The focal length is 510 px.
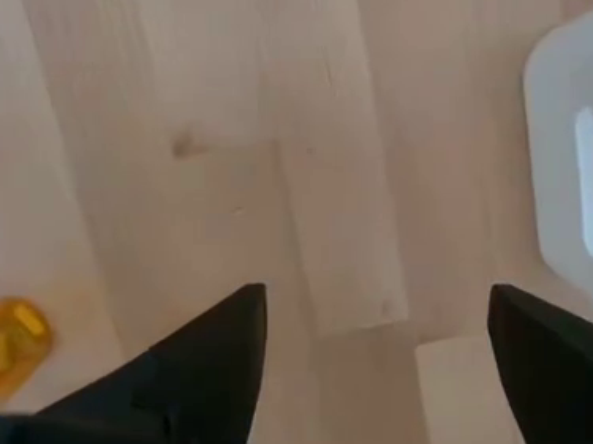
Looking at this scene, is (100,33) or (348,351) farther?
(348,351)

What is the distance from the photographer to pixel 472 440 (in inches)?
10.49

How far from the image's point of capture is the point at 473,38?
22.7 cm

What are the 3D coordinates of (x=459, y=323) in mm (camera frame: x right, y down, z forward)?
(82, 51, 254)

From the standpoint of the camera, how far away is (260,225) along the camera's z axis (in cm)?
24.1

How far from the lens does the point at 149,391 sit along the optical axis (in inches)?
2.51

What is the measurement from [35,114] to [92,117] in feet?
0.079

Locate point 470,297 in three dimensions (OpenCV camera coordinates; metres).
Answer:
(0.087, 0.038, 0.251)

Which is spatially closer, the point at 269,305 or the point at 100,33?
the point at 100,33

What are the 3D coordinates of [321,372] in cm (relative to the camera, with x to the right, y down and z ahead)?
(1.3, 7.5, 25.6)

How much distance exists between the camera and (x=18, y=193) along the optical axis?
0.772 ft

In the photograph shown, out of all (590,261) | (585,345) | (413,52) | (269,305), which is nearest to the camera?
(585,345)

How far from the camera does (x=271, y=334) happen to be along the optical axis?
0.825ft

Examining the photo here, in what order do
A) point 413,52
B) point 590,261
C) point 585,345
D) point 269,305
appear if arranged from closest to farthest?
point 585,345 < point 590,261 < point 413,52 < point 269,305

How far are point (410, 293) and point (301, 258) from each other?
2.23 inches

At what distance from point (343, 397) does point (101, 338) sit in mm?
121

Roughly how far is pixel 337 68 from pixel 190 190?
0.086 m

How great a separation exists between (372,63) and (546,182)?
0.099 meters

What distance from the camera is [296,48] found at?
0.743 feet

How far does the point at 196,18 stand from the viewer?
223 millimetres

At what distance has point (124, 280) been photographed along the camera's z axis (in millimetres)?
244

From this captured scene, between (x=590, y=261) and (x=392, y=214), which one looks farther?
(x=392, y=214)

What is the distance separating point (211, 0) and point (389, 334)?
0.175 metres
